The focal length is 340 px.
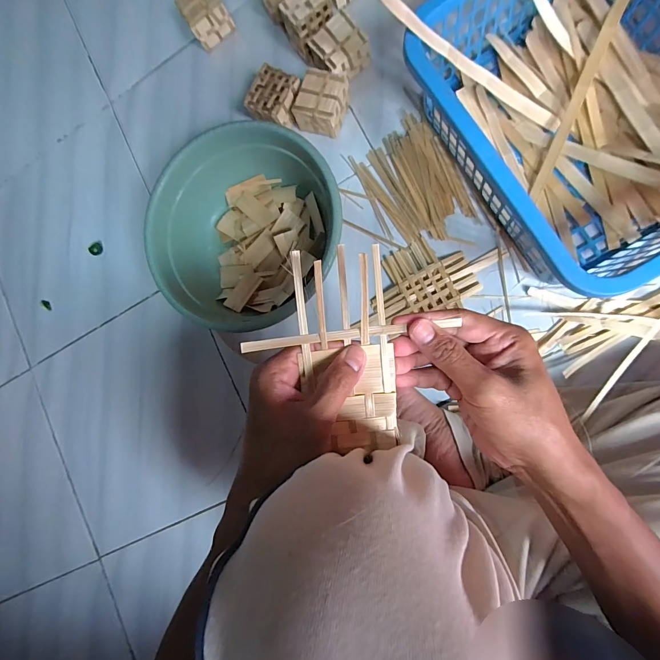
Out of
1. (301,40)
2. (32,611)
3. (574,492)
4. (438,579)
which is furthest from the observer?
(32,611)

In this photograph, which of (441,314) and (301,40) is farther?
(301,40)

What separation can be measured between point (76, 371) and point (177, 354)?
225 millimetres

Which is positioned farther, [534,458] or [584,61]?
[584,61]

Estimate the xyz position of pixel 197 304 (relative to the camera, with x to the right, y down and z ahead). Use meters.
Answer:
(-0.206, -0.040, 0.528)

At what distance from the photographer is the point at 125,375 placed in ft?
2.154

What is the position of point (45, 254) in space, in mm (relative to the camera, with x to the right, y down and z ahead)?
(-574, -152, 688)

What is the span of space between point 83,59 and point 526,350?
915 millimetres

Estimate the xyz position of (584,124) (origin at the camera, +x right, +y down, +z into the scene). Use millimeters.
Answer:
(355, -287, 475)

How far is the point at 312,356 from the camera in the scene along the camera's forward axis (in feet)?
0.817

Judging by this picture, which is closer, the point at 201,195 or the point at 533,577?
the point at 533,577

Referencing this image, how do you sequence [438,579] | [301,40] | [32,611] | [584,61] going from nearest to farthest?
[438,579]
[584,61]
[301,40]
[32,611]

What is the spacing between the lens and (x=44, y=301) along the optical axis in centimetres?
67.8

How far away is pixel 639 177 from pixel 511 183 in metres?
0.194

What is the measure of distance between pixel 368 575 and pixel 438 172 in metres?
0.555

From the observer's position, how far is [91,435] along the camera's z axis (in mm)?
668

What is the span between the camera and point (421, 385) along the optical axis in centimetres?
26.6

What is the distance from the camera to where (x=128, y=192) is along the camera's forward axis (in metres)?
0.645

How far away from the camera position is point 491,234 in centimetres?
51.8

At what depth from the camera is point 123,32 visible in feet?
2.127

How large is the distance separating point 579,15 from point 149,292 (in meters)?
0.795

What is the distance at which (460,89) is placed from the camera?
1.638ft

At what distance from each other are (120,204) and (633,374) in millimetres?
897
